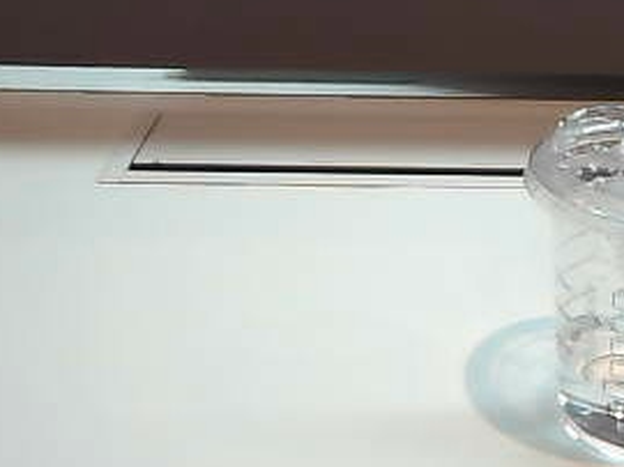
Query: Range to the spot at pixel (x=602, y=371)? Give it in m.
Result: ~0.363 metres
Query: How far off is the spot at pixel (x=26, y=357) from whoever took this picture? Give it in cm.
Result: ~45.4 centimetres
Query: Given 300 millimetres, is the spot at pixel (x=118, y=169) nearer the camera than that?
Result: No
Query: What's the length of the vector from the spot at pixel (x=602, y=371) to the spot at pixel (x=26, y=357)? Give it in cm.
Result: ~23.9 centimetres
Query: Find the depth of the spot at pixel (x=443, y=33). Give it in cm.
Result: ~70.7 centimetres
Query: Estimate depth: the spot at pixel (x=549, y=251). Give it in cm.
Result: ~52.3 centimetres
